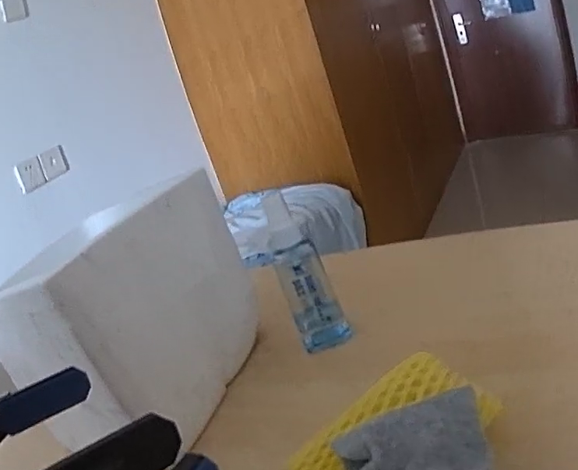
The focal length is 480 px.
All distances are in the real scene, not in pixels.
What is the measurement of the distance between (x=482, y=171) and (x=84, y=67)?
253.5 cm

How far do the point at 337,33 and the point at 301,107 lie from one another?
0.341 meters

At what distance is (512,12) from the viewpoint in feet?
10.598

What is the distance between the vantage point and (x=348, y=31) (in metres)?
1.841

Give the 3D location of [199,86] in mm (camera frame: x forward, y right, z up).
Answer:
(1819, -378, 589)

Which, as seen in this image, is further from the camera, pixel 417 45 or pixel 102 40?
pixel 417 45

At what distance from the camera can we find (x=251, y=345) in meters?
0.415

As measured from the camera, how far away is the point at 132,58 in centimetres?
161.7

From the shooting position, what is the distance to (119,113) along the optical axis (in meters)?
1.551

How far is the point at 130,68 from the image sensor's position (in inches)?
63.22

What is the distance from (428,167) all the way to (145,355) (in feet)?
8.184

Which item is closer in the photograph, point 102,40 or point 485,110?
point 102,40

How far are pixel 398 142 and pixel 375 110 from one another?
0.897 feet

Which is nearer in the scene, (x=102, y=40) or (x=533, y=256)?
(x=533, y=256)

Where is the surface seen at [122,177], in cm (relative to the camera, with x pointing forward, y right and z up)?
(153.8, -56.5, 20.6)

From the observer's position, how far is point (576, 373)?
9.31 inches

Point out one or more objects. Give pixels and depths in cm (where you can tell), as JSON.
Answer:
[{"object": "white foam box", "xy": [135, 305], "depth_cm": 30.8}, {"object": "yellow foam net", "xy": [392, 400]}, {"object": "blue spray bottle", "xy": [307, 281], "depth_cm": 35.7}]

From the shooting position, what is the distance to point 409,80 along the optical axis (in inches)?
100.55
